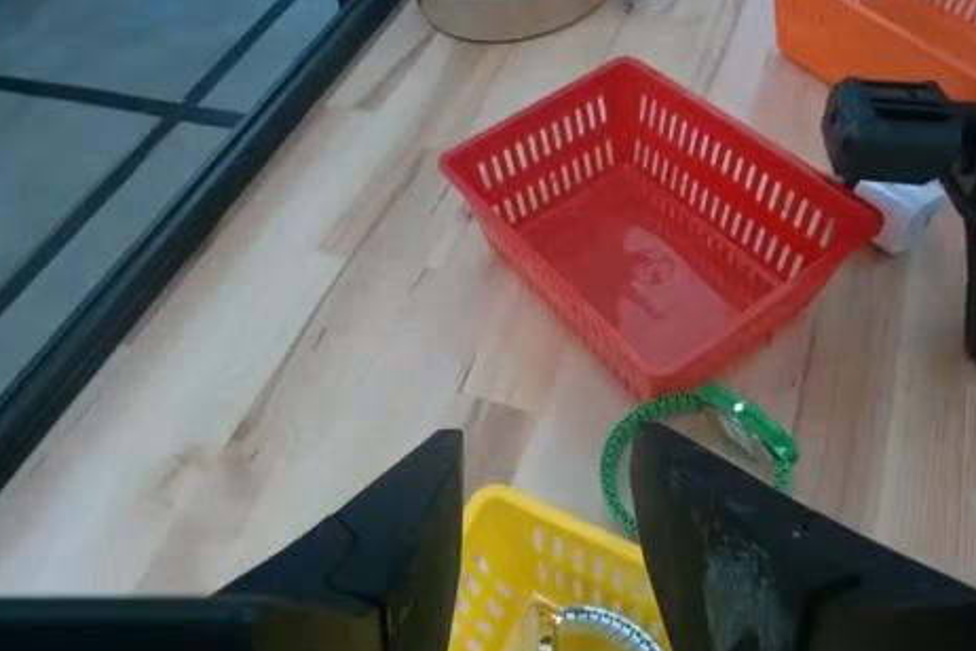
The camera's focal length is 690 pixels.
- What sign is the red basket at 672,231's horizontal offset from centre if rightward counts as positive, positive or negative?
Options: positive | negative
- positive
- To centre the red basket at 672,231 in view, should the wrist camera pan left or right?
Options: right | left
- right
